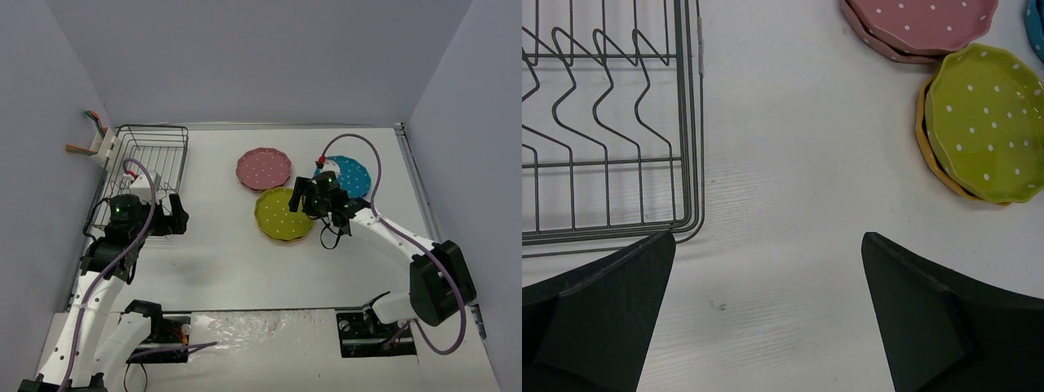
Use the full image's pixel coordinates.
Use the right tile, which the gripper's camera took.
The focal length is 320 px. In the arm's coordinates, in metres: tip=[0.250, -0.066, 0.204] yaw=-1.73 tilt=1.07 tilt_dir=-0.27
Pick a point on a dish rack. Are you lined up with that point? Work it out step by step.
Dish rack: pixel (692, 122)
Spot straight below the gripper: (737, 248)
Offset right in the image ≈ -0.052 m
Offset up in the image ≈ 0.131 m
Image right, in the arm's axes = (cos(yaw), sin(yaw)) = (cos(-1.73), sin(-1.73)) = (-0.159, -0.987)
Image up, in the arm's axes = (-sin(yaw), cos(yaw)) = (0.987, -0.159)
Move = offset right × image right + offset up × image up = -0.052 × (-0.159, -0.987) + 0.131 × (0.987, -0.159) = (0.138, 0.030) m
Goal = tip + move = (0.250, -0.066) + (0.138, 0.030) = (0.388, -0.036) m
Distance to move = √(0.138² + 0.030²) = 0.141 m
Lined up (within 0.02 m)? 0.141 ≥ 0.02, so no
